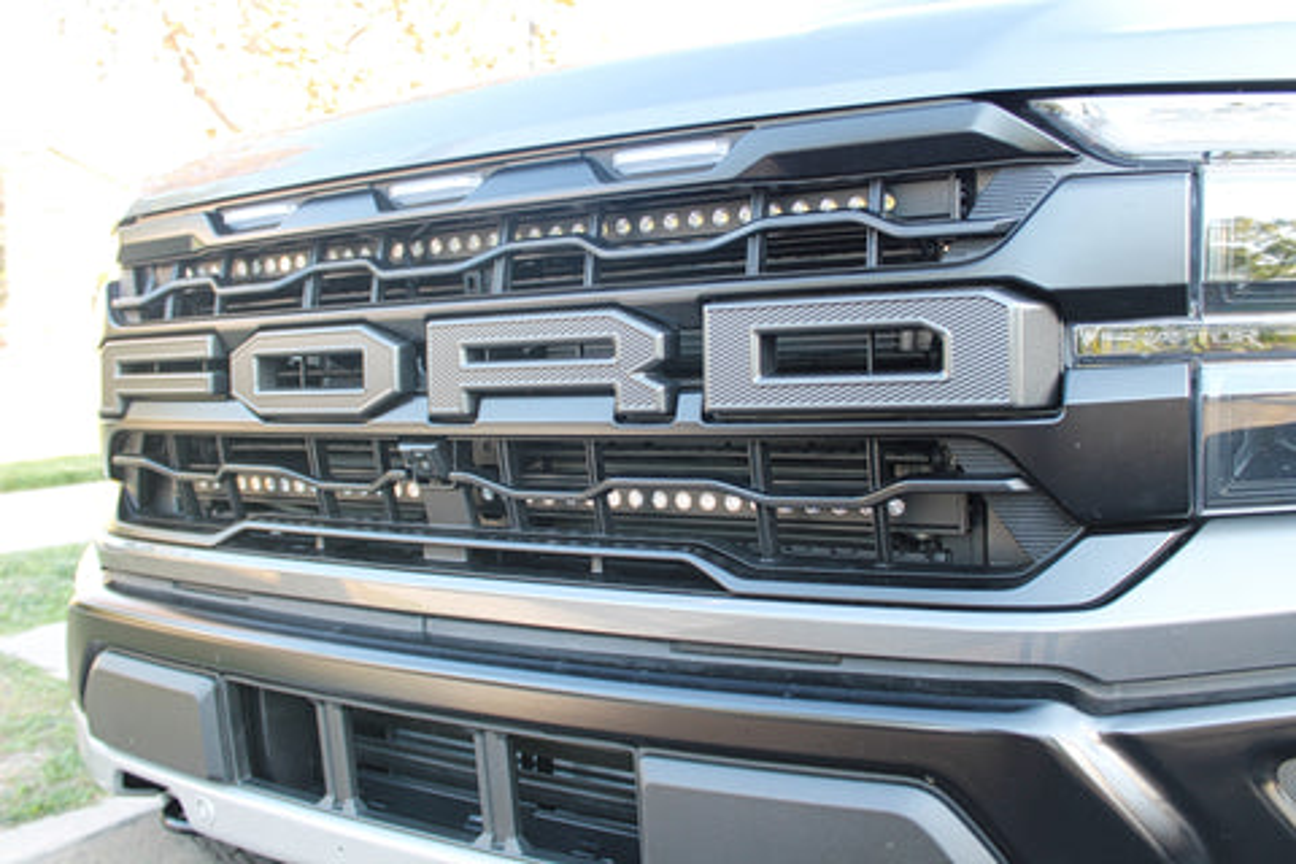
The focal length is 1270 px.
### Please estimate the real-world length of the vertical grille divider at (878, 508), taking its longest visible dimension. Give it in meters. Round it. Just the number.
0.10

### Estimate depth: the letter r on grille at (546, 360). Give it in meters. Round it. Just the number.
1.10

